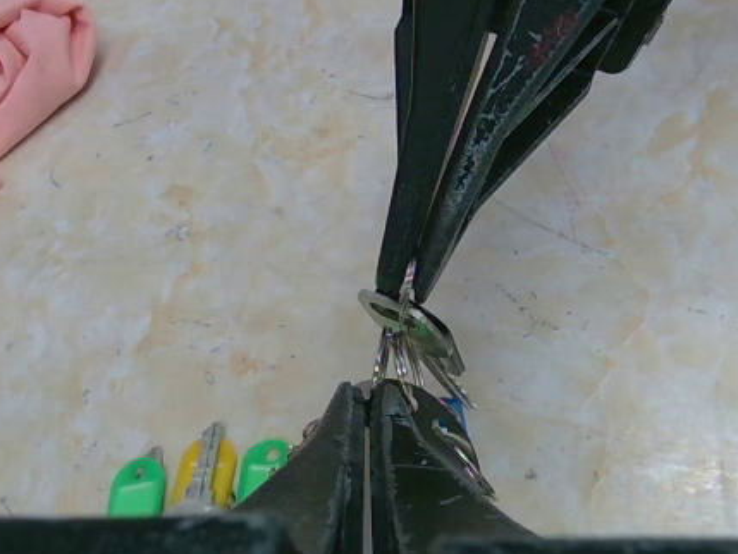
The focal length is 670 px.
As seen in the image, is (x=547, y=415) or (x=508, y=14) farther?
(x=547, y=415)

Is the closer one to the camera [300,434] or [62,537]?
[62,537]

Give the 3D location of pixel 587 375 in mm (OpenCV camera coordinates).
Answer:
(80, 37, 246)

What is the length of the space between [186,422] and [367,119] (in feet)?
0.58

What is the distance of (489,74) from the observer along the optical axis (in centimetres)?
12.9

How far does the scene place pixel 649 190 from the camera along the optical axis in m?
0.29

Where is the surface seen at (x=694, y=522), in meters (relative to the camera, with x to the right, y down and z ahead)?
(0.104, 0.078, 0.210)

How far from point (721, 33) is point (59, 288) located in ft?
1.14

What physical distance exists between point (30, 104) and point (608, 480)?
369 millimetres

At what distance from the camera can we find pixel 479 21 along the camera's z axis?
126 millimetres

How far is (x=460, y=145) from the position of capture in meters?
0.14

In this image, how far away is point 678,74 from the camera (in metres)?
0.32

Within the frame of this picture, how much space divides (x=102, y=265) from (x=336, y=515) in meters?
0.28

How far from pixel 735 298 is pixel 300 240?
18.2cm

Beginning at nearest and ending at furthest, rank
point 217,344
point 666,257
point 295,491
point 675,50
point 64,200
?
1. point 295,491
2. point 666,257
3. point 217,344
4. point 675,50
5. point 64,200

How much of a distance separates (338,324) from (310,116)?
0.13m

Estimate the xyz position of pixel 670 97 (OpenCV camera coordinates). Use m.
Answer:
(0.139, -0.083, 0.315)

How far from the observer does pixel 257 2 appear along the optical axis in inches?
17.09

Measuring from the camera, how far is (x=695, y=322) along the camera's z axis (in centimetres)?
24.9

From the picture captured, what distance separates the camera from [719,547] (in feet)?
0.11

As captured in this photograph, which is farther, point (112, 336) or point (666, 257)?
point (112, 336)

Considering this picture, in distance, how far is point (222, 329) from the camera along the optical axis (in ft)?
0.96

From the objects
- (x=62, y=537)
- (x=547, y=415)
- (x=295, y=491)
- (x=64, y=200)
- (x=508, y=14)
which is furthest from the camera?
(x=64, y=200)
